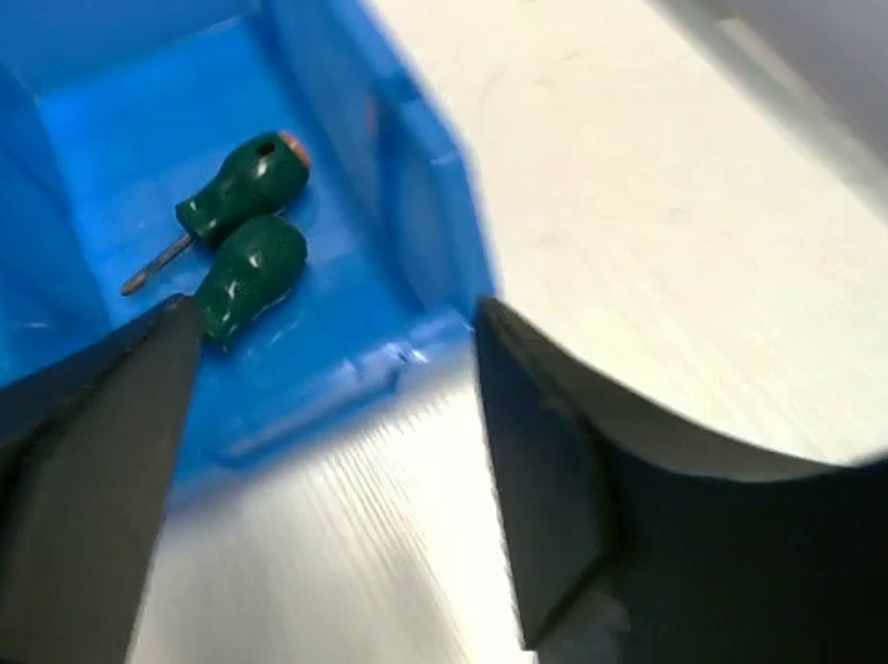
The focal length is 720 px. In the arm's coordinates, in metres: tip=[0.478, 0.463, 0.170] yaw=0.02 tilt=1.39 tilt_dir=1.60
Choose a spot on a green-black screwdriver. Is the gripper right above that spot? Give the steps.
Green-black screwdriver: at (260, 260)
Where the gripper would land: (362, 464)
Error right in the picture ≈ -0.041 m
Error up in the picture ≈ 0.074 m
Picture right, in the arm's axes = (cos(yaw), sin(yaw)) = (cos(0.02), sin(0.02)) = (1.000, 0.020)
Picture up, in the arm's axes = (-sin(yaw), cos(yaw)) = (-0.020, 1.000)
Move = error right × picture right + error up × picture up = -0.041 × (1.000, 0.020) + 0.074 × (-0.020, 1.000) = (-0.042, 0.073) m
Target = tip + move = (0.478, 0.463) + (-0.042, 0.073) = (0.436, 0.536) m
Distance to move = √((-0.042)² + 0.073²) = 0.084 m
Lined up (within 0.02 m)? 0.084 ≥ 0.02, so no
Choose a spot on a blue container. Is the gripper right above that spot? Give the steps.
Blue container: at (24, 61)
Where the gripper would land: (362, 464)
Error right in the picture ≈ -0.166 m
Error up in the picture ≈ 0.183 m
Picture right, in the arm's axes = (cos(yaw), sin(yaw)) = (cos(0.02), sin(0.02)) = (1.000, 0.020)
Picture up, in the arm's axes = (-sin(yaw), cos(yaw)) = (-0.020, 1.000)
Move = error right × picture right + error up × picture up = -0.166 × (1.000, 0.020) + 0.183 × (-0.020, 1.000) = (-0.170, 0.180) m
Target = tip + move = (0.478, 0.463) + (-0.170, 0.180) = (0.308, 0.643) m
Distance to move = √((-0.170)² + 0.180²) = 0.248 m
Lined up (within 0.02 m)? 0.248 ≥ 0.02, so no
